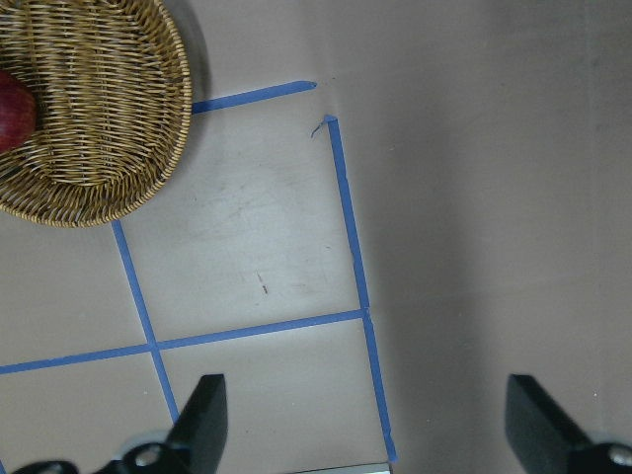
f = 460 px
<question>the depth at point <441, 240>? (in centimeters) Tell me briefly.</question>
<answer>Along the camera's viewing axis, point <441, 240> is 45.7 cm out.</answer>
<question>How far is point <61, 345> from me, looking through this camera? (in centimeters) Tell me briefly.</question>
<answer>The z-distance from the camera to point <61, 345> is 50.2 cm.</answer>
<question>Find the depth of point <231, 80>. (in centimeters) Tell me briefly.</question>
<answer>The range from the camera to point <231, 80> is 42.7 cm.</answer>
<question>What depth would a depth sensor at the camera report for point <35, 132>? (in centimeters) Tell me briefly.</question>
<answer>Point <35, 132> lies at roughly 43.7 cm from the camera.</answer>
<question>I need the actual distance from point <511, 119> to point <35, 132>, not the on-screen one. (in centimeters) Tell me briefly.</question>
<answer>Going straight from point <511, 119> to point <35, 132> covers 45.0 cm.</answer>
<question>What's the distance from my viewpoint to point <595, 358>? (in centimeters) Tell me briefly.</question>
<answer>The distance from the camera to point <595, 358> is 48.3 cm.</answer>
